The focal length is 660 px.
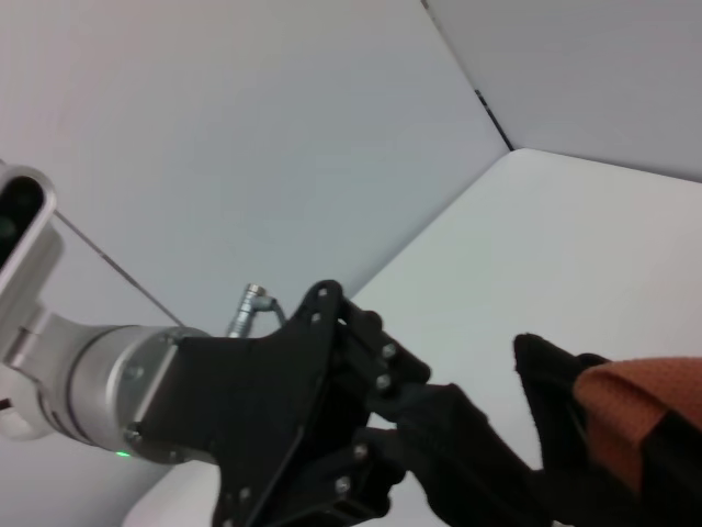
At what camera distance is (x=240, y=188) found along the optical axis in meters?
0.66

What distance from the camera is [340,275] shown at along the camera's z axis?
2.415ft

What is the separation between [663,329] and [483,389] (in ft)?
0.45

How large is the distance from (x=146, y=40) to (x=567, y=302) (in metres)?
0.42

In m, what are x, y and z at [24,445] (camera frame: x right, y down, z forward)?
(-0.323, 0.174, 0.649)

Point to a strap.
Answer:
(642, 401)

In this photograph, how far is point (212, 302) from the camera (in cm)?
68.7

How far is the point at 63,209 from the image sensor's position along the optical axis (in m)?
0.60

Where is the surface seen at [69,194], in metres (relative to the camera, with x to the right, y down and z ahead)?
(-0.259, -0.063, 0.600)

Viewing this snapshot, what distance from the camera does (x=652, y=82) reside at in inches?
20.14

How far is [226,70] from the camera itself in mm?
620

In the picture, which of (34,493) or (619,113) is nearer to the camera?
(619,113)

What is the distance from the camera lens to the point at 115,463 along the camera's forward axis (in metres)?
0.69

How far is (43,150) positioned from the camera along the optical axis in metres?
0.58

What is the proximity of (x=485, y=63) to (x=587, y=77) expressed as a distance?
136mm

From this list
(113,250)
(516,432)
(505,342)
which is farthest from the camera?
(113,250)
